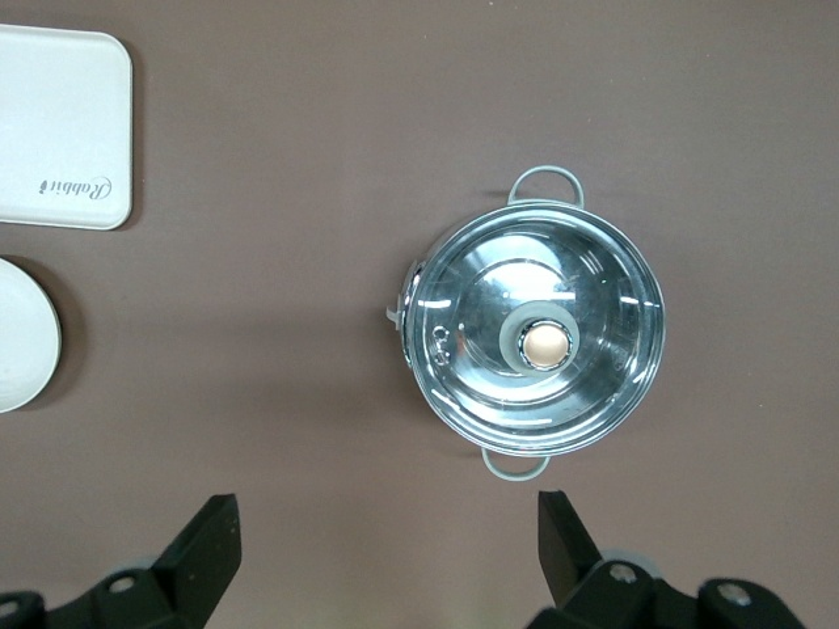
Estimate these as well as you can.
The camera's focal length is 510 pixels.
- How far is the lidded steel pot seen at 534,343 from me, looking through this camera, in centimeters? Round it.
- approximately 43 cm
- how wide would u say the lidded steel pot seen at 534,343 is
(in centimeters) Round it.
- approximately 24 cm
